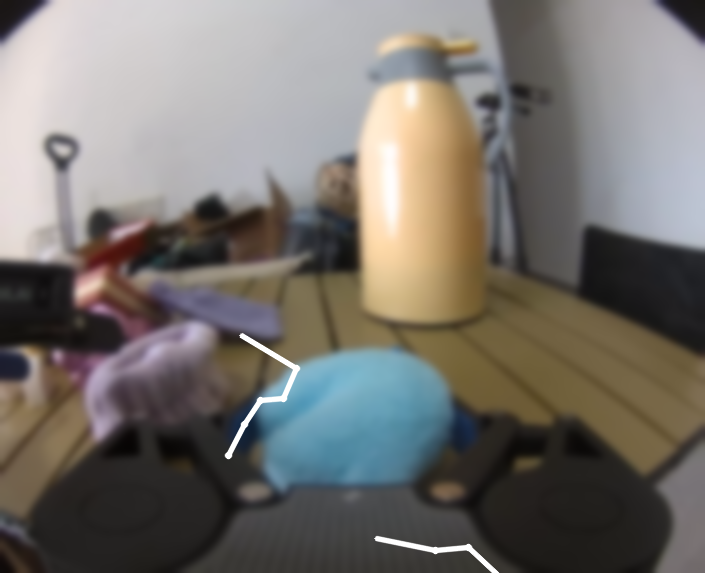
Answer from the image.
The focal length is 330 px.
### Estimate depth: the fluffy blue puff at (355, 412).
Approximately 98 mm.

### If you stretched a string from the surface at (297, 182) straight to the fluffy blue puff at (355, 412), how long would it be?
Approximately 1107 mm.

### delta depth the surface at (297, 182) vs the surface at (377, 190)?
Approximately 764 mm.

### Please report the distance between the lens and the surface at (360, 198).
Approximately 335 mm.

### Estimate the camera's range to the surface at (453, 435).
Approximately 107 mm.

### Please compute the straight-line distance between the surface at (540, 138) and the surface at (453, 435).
Approximately 2707 mm.

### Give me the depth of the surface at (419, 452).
Approximately 95 mm.

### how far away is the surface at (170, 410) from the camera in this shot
Approximately 144 mm.

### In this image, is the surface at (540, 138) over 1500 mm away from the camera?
Yep.

